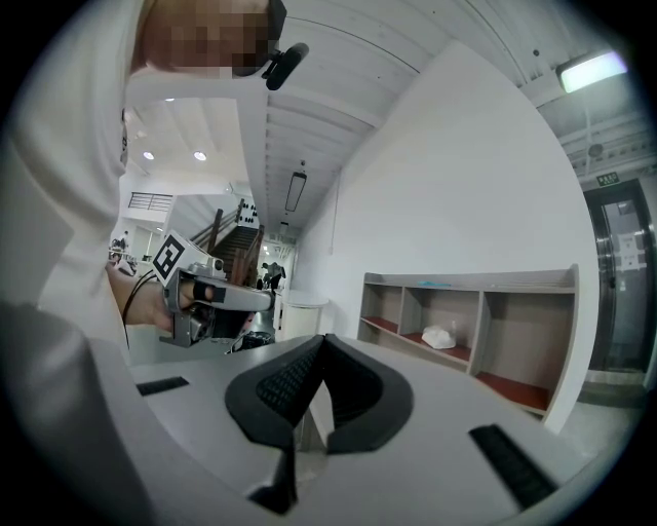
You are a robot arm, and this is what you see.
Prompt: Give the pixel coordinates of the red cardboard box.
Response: I can't find the red cardboard box in this picture.

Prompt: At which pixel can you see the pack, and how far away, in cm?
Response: column 440, row 337, 42.1 centimetres

